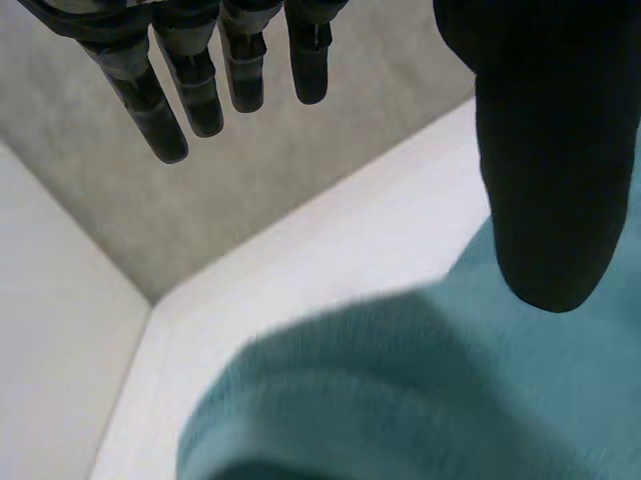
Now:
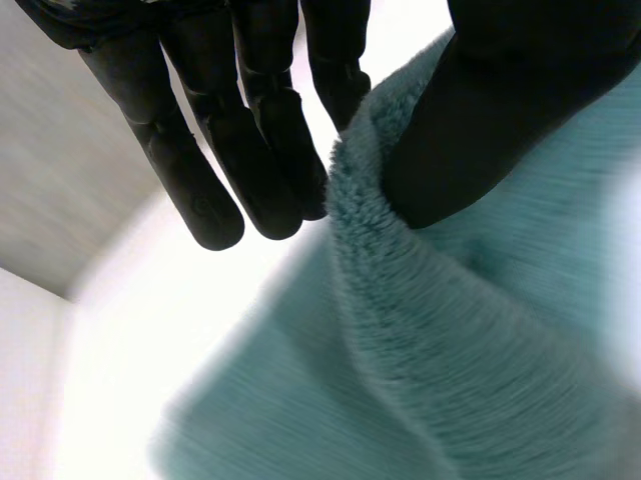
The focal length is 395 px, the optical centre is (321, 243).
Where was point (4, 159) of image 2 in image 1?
[148, 185]
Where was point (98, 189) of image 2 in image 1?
[208, 224]
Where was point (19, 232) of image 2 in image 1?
[138, 243]
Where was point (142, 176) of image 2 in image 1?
[246, 222]
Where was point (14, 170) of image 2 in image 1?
[152, 194]
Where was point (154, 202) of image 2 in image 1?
[249, 246]
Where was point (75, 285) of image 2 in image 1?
[164, 299]
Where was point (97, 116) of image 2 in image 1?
[227, 166]
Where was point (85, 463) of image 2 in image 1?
[137, 460]
